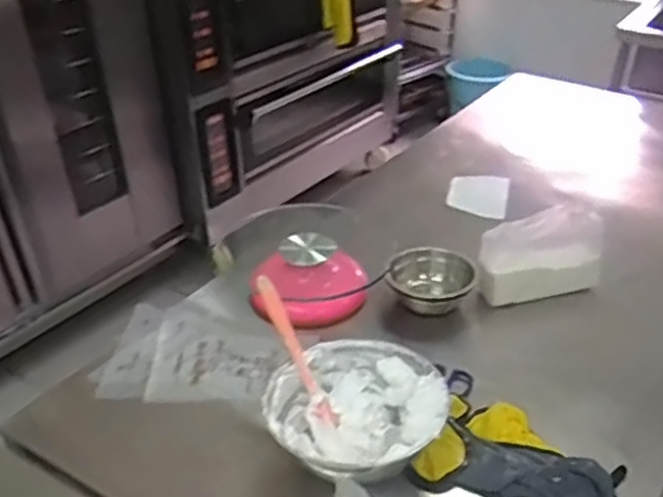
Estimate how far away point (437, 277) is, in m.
1.104
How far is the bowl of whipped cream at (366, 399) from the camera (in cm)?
87.1
